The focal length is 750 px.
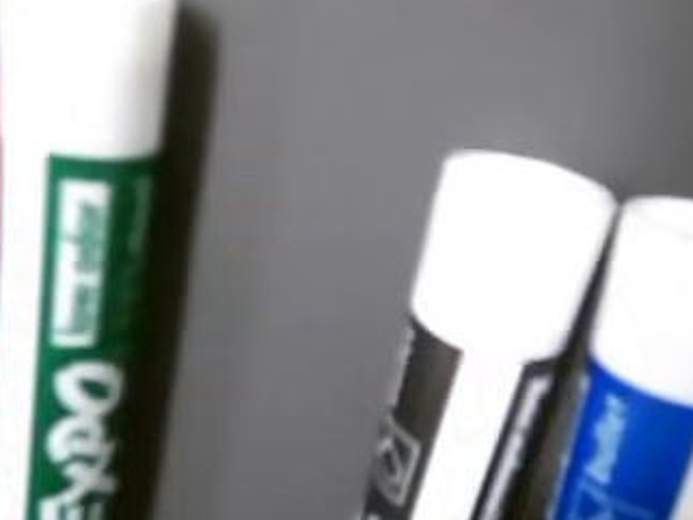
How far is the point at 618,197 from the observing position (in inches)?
3.60

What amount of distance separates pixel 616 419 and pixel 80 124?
0.230 feet

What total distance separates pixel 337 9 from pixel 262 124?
1.8cm

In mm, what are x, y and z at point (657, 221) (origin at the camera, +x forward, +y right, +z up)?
(84, 35, 4)

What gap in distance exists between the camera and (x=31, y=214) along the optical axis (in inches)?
3.59

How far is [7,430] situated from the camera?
104 mm

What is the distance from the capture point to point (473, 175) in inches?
3.25

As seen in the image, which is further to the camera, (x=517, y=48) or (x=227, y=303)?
(x=227, y=303)

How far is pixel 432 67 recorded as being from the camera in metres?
0.091

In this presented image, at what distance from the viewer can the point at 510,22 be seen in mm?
87

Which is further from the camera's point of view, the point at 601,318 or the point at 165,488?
the point at 165,488

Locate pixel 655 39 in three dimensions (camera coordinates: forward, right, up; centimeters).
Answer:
(8.4, 3.5, 2.5)

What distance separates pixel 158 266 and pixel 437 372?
0.046 meters

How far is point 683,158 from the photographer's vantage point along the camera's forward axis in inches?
3.47

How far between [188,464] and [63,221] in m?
0.049

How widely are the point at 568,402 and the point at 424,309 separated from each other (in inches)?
1.16

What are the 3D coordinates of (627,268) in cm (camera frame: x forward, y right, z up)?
(8.2, 3.1, -0.1)

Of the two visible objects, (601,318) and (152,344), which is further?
(152,344)

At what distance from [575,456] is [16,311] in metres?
0.072

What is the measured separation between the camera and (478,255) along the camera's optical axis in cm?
8.0

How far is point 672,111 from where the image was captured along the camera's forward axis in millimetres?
87
